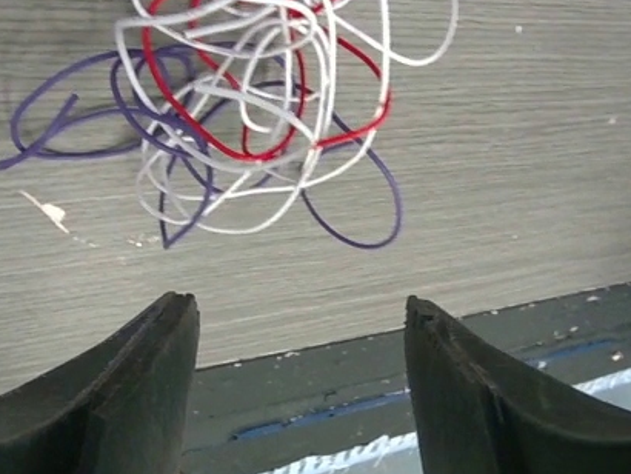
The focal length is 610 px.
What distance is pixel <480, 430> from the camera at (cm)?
It's roughly 8.3 centimetres from the lens.
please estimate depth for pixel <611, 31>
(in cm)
Roughly 27.2 centimetres.
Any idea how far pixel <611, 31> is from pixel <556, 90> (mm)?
34 millimetres
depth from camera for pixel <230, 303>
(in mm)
278 millimetres from the camera.
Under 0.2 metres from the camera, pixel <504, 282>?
no
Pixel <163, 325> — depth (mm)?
It's about 118 millimetres away.
